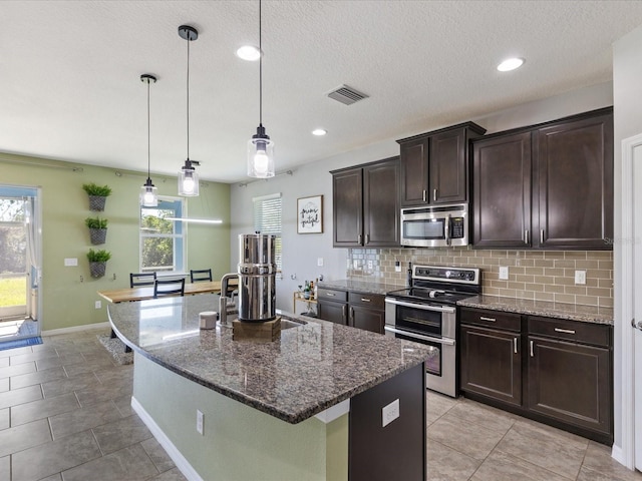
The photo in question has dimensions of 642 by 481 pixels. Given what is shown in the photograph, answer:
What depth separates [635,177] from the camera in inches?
83.0

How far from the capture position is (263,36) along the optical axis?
2.15 metres

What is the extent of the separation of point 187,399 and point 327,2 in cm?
243

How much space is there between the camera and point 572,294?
9.60 feet

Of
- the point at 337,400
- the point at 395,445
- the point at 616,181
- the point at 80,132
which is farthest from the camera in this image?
the point at 80,132

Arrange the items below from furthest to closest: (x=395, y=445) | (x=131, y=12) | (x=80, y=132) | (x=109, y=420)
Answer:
(x=80, y=132), (x=109, y=420), (x=131, y=12), (x=395, y=445)

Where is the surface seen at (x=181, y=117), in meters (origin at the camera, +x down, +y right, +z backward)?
(-1.27, -1.45, -3.52)

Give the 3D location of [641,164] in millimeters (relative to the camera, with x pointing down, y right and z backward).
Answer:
(-462, 1955, -2070)

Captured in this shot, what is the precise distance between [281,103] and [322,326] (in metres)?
2.17

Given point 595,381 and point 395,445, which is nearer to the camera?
point 395,445

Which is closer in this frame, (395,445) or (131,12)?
(395,445)

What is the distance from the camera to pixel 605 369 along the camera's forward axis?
234cm

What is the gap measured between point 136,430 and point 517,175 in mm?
3750

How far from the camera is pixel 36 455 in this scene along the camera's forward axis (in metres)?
2.33

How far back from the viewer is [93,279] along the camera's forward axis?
18.7ft

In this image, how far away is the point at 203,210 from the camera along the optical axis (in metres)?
7.06

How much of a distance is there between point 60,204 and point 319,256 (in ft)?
13.7

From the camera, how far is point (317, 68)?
2.56 meters

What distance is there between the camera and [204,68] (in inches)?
99.6

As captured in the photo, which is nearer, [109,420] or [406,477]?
[406,477]

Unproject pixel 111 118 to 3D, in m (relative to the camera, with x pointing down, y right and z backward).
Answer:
(-1.27, -2.18, -3.54)

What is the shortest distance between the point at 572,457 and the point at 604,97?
9.04 ft

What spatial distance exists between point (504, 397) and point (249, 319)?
2361 millimetres
